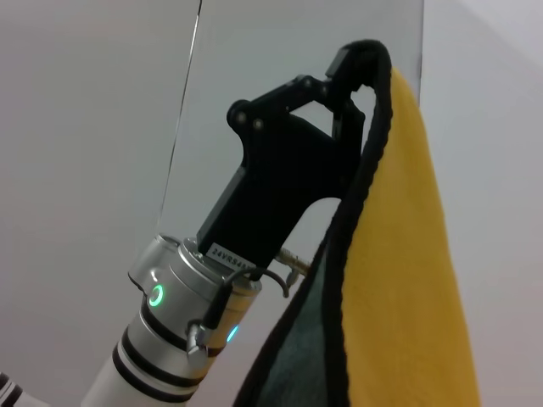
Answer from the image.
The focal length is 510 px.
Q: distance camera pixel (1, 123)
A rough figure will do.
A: 25 inches
